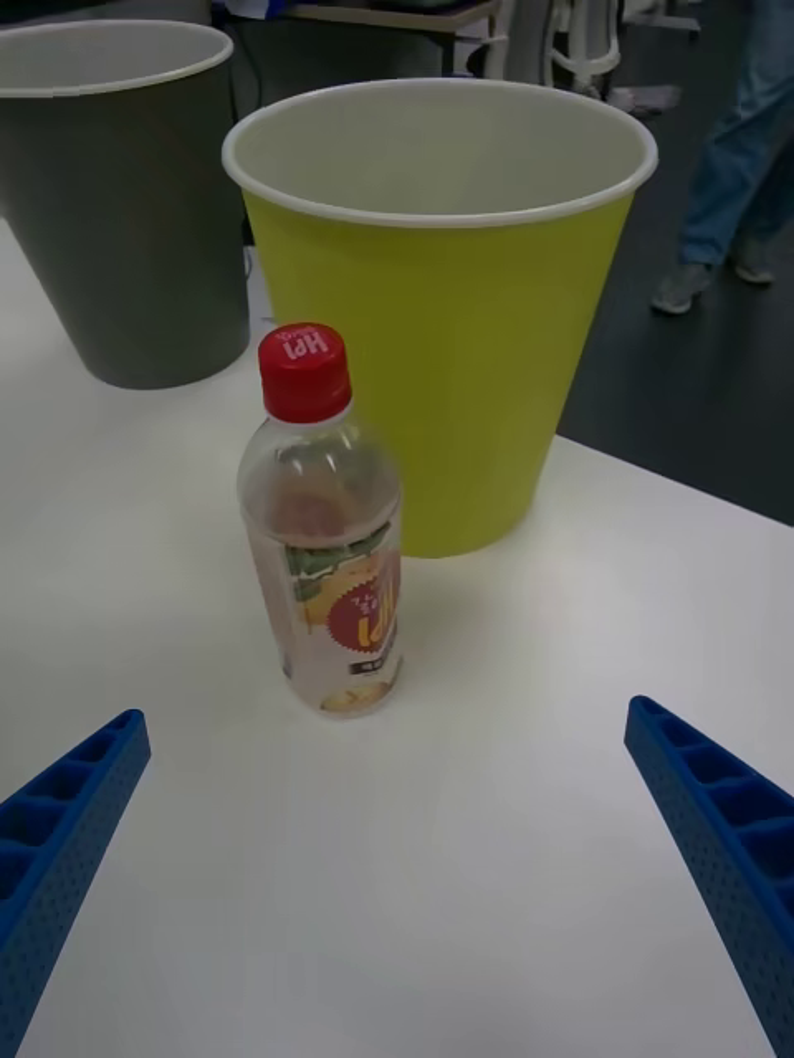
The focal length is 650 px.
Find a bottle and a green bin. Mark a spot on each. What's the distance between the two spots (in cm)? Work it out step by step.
Bottle: at (333, 544), depth ≈ 25.1 cm
Green bin: at (440, 314), depth ≈ 28.5 cm
Difference in the image plane ≈ 11.0 cm
Depth difference = 28.5 - 25.1 = 3.4 cm
Distance = √(difference in the image plane² + depth difference²) = √(11.0² + 3.4²) = 11.5 cm
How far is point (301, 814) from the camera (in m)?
0.32
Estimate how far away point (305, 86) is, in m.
2.47
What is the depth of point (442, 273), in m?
0.27
